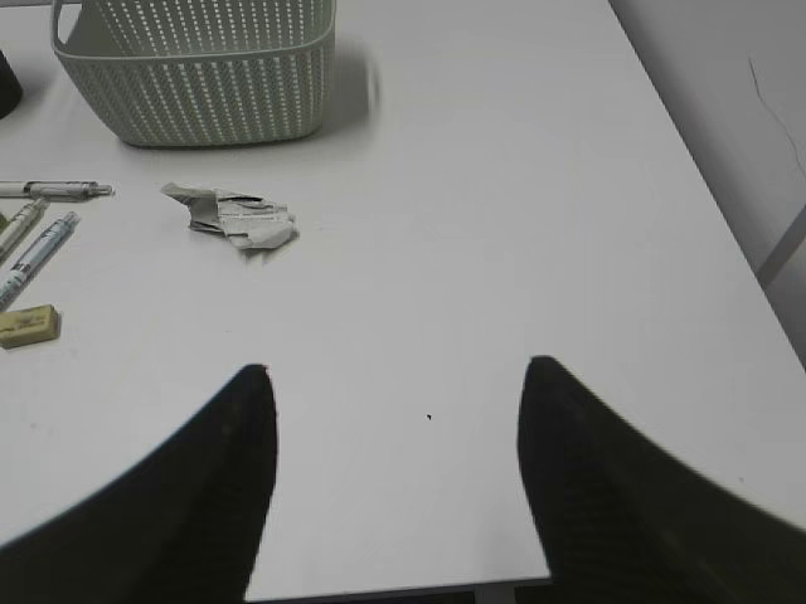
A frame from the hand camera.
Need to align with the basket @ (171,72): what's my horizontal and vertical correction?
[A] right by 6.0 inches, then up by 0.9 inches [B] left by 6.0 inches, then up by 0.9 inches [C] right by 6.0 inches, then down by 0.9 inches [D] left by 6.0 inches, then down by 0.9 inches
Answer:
[B] left by 6.0 inches, then up by 0.9 inches
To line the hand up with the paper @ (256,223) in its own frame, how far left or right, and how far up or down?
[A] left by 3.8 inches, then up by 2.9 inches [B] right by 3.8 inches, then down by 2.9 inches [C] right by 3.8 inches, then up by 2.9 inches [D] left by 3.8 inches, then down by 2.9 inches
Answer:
[D] left by 3.8 inches, then down by 2.9 inches
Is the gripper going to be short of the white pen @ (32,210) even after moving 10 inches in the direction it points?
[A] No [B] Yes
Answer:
[B] Yes
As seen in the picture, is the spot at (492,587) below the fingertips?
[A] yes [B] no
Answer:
[A] yes
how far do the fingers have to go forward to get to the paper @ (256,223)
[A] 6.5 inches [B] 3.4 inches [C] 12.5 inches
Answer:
[C] 12.5 inches
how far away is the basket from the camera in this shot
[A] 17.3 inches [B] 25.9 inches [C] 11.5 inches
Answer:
[A] 17.3 inches
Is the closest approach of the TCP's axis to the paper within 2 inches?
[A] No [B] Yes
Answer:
[A] No
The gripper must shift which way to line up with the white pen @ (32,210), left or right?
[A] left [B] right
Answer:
[A] left
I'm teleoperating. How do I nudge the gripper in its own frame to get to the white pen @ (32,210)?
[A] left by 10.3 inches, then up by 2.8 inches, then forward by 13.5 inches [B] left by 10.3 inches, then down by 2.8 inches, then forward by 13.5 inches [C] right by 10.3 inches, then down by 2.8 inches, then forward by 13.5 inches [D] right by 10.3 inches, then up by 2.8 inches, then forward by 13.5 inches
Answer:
[B] left by 10.3 inches, then down by 2.8 inches, then forward by 13.5 inches
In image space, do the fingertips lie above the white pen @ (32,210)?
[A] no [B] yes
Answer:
[A] no
